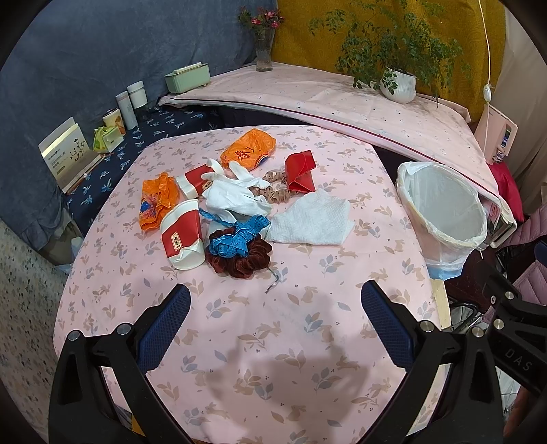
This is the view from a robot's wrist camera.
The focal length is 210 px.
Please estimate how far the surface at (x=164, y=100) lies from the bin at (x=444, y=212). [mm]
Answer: About 1219mm.
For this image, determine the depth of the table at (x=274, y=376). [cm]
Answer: About 19.5cm.
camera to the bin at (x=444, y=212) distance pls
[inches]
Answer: About 17.3in.
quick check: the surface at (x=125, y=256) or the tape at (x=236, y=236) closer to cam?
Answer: The tape at (x=236, y=236).
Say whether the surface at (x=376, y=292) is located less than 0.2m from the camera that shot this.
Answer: Yep.
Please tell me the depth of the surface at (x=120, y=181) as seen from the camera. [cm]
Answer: About 46.3cm.
